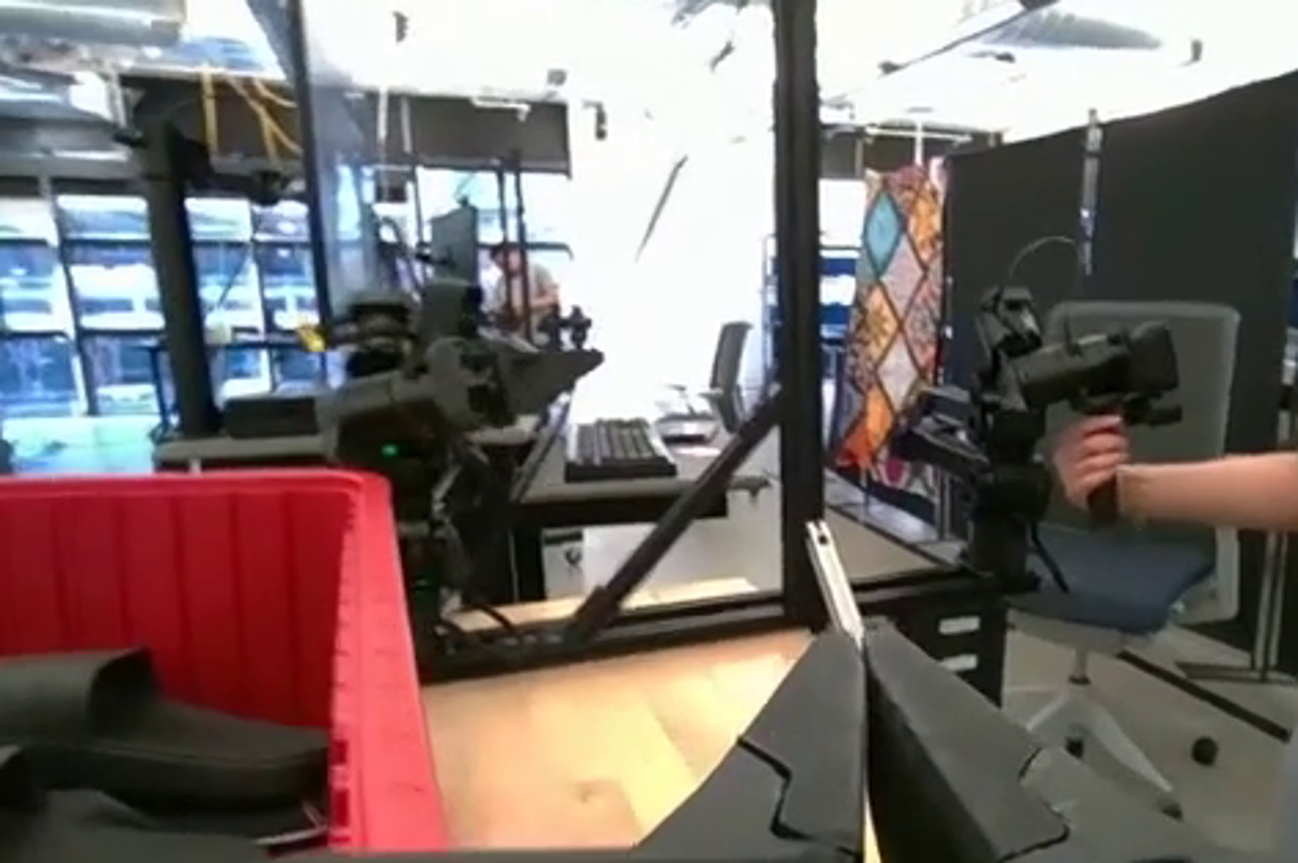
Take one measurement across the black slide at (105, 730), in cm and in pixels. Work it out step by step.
Physical size ~ 8.2 cm
Opposite edges: (92, 788), (125, 649)
Size in the image = sqrt((125 - 92)**2 + (788 - 649)**2) = 143 px
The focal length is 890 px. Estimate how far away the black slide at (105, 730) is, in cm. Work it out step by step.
Depth = focal length * physical size / size in the image = 890 * 8.2 / 143 = 51.0 cm
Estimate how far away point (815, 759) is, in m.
0.07
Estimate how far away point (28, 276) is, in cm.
473.6
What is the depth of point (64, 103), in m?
4.68
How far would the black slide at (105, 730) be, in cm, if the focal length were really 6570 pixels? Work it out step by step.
Depth = focal length * physical size / size in the image = 6570 * 8.2 / 143 = 376.7 cm
